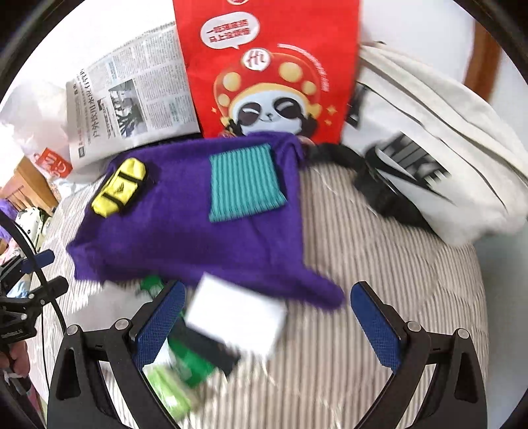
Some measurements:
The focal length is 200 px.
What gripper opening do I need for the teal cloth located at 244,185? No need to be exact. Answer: 9 cm
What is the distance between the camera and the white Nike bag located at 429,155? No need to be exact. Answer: 18 cm
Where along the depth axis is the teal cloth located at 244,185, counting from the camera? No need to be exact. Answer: 25 cm
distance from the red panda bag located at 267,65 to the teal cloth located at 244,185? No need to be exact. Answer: 16 cm
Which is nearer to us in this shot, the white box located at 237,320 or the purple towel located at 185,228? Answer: the white box
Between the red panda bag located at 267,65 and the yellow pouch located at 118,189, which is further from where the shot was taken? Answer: the yellow pouch
